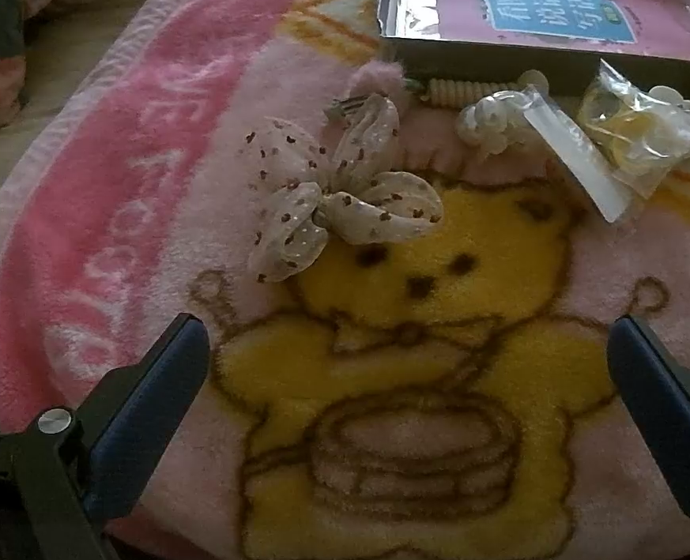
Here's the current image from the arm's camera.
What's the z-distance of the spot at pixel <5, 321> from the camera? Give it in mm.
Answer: 227
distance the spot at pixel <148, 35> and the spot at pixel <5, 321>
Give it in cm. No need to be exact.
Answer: 28
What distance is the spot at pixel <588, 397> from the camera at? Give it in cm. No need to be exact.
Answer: 19
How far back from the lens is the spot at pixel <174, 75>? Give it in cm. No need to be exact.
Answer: 34
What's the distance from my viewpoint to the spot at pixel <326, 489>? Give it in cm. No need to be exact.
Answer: 20
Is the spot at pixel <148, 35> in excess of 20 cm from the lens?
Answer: yes
